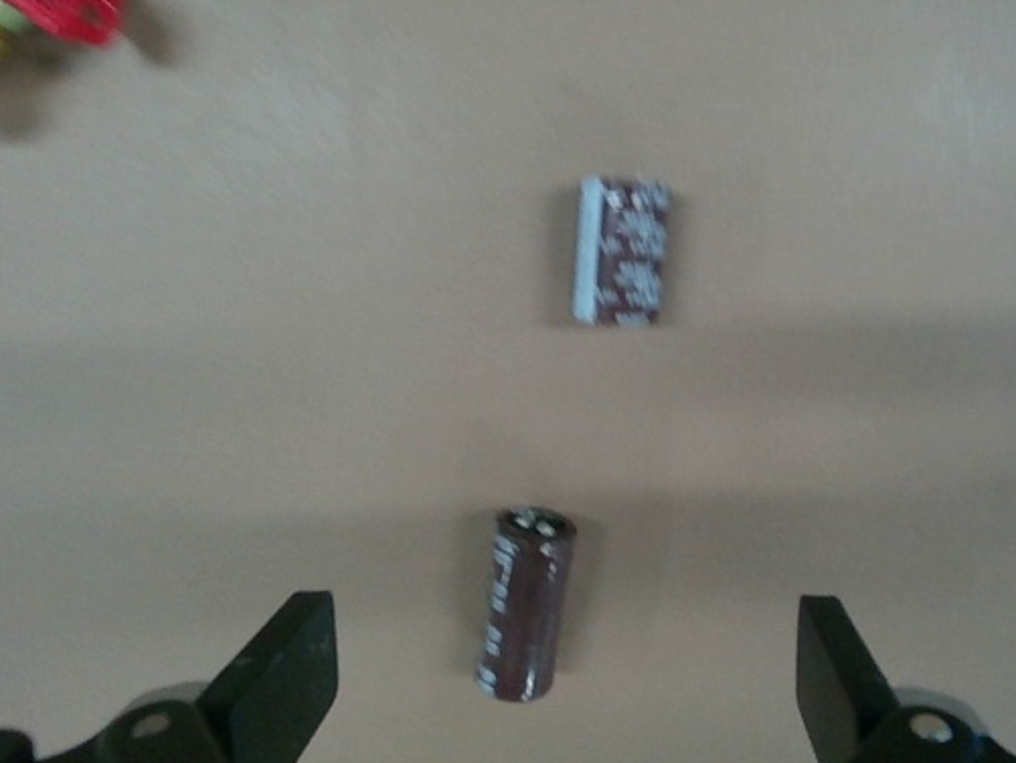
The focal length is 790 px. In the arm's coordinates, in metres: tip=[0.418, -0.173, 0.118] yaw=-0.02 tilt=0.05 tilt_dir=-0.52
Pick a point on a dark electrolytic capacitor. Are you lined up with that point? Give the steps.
Dark electrolytic capacitor: pixel (535, 537)
Where the gripper would land: (573, 474)
Error right in the picture ≈ -0.014 m
Error up in the picture ≈ -0.015 m
Picture right, in the arm's axes = (cos(yaw), sin(yaw)) = (cos(-0.02), sin(-0.02)) = (1.000, -0.020)
Picture up, in the arm's axes = (-sin(yaw), cos(yaw)) = (0.020, 1.000)
Move = error right × picture right + error up × picture up = -0.014 × (1.000, -0.020) + (-0.015) × (0.020, 1.000) = (-0.014, -0.015) m
Target = tip + move = (0.418, -0.173) + (-0.014, -0.015) = (0.404, -0.188) m
Length of the move = √((-0.014)² + (-0.015)²) = 0.021 m
Lined up (within 0.02 m)? 0.021 ≥ 0.02, so no
